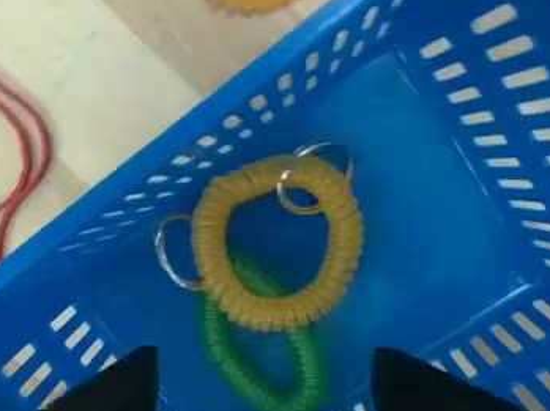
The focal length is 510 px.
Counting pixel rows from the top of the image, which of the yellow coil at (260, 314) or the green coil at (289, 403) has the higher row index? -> The green coil.
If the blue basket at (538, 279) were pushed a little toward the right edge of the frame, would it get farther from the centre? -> Yes.
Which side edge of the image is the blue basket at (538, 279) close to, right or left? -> Right.
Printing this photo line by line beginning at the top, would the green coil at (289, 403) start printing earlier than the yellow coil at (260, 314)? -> No.
